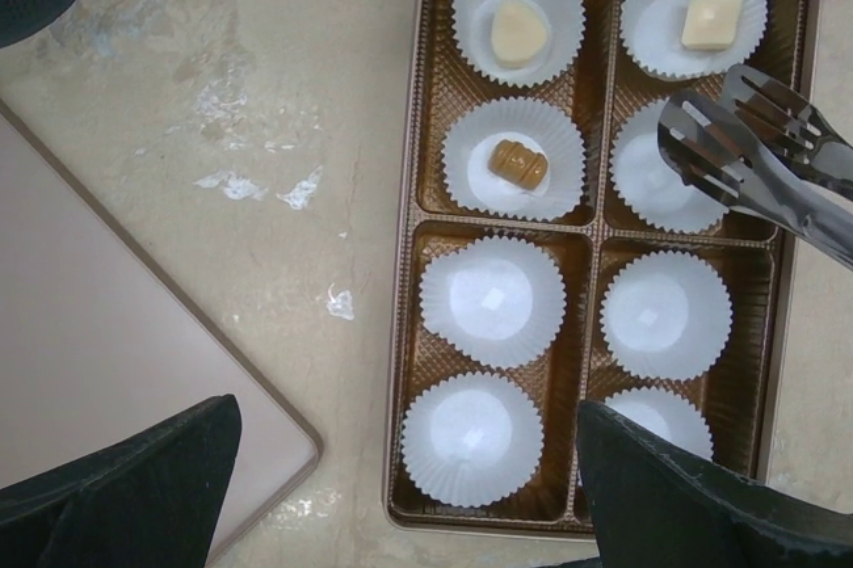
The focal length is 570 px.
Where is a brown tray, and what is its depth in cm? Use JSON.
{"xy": [599, 236], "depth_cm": 28.8}
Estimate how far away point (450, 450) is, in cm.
32.8
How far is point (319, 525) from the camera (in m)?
0.346
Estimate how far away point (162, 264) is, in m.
0.333
